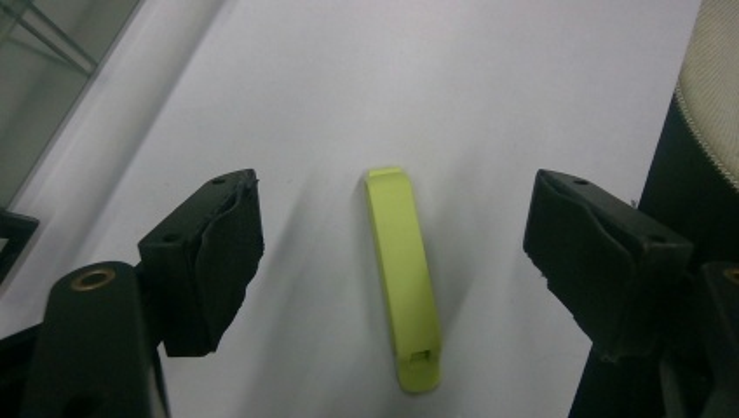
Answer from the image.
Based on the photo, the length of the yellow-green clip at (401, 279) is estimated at 2.7 inches.
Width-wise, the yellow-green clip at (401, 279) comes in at 0.5 inches.
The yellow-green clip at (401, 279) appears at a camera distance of 4.3 inches.
